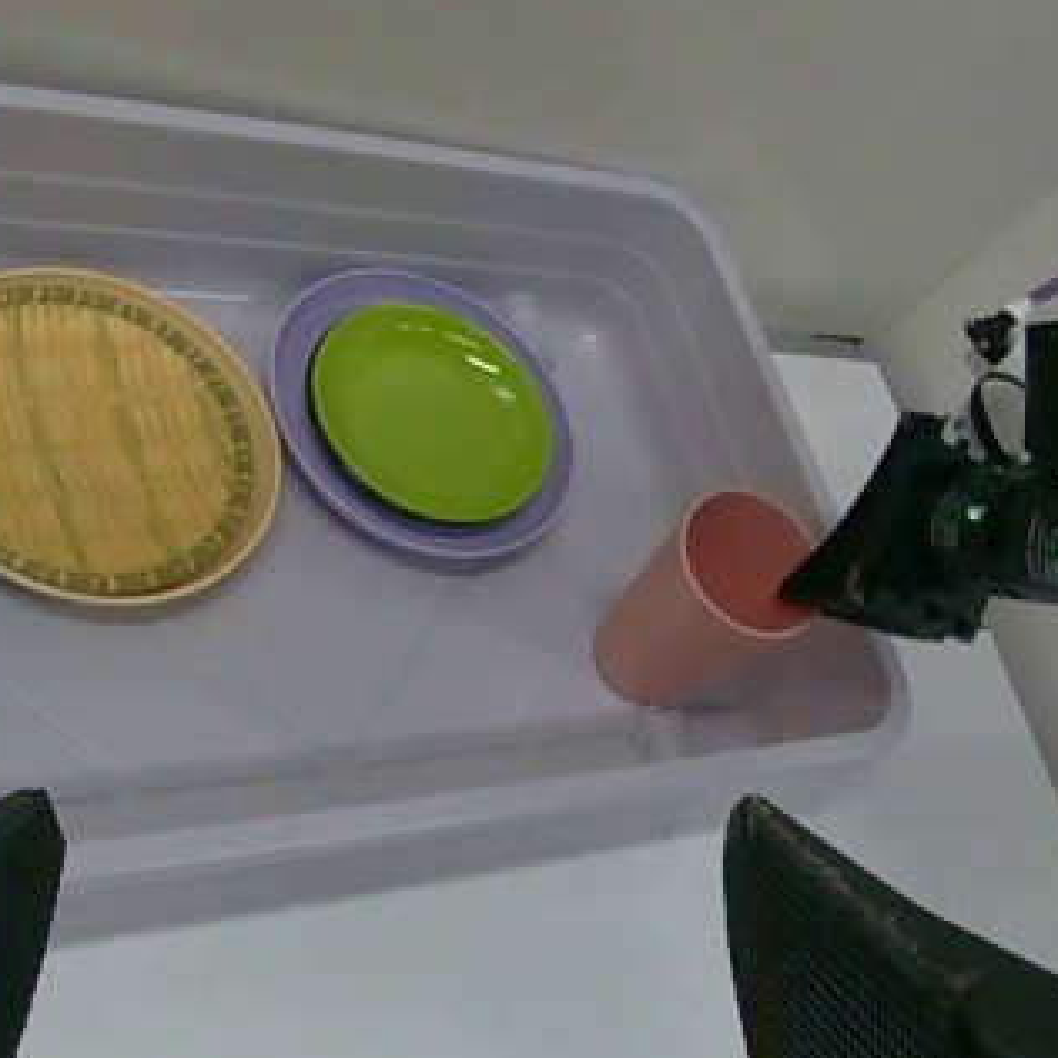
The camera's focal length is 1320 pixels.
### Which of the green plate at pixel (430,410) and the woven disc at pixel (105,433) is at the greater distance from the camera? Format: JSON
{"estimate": "green plate"}

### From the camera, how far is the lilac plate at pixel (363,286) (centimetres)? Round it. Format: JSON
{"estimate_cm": 79}

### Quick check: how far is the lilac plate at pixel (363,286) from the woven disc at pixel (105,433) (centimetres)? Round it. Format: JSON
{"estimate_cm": 20}

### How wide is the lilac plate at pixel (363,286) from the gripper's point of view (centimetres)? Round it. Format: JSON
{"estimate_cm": 19}

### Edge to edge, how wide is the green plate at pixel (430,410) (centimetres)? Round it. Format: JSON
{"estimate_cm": 15}

